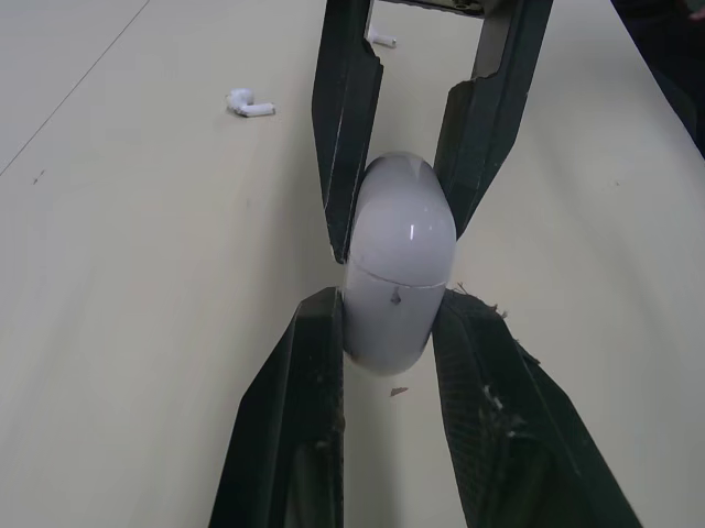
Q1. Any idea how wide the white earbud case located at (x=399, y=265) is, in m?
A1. Approximately 0.019 m.

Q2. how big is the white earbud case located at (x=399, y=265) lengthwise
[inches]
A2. Around 2.0 in long.

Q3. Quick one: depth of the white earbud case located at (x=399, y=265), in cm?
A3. The camera is 7.7 cm from the white earbud case located at (x=399, y=265).

